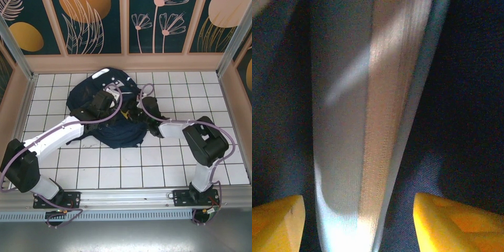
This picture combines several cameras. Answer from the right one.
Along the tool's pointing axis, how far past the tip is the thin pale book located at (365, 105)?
0.4 in.

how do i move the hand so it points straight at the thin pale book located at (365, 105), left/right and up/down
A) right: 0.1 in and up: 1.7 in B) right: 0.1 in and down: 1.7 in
A

